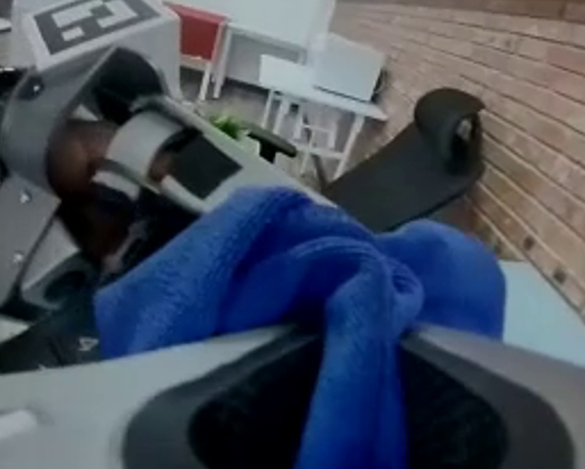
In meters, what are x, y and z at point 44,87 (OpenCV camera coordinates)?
(-0.097, -0.050, 0.113)

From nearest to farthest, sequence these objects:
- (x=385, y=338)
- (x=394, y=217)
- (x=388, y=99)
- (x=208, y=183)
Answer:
(x=385, y=338), (x=208, y=183), (x=394, y=217), (x=388, y=99)

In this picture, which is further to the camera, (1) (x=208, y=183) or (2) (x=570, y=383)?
(1) (x=208, y=183)

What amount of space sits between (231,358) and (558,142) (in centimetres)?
80.2

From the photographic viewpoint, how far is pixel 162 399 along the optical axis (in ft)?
0.231

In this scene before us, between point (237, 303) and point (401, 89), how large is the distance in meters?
1.507

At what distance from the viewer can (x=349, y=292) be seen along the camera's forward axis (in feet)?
0.334

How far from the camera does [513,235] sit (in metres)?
0.715

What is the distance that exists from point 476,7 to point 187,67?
3097mm

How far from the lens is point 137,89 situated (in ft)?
0.427

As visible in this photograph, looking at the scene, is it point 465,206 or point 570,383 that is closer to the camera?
point 570,383

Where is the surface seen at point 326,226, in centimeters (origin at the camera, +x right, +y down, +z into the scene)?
(1.1, -0.2, 10.9)

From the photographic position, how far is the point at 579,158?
21.32 inches

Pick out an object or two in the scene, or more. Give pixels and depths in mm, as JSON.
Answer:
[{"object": "crumpled bright blue microfibre cloth", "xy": [290, 260], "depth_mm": 106}]

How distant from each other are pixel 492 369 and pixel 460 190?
26.46 inches

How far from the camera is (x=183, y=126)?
130 mm

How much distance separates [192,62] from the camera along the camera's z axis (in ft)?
10.607

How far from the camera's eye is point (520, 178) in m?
0.703
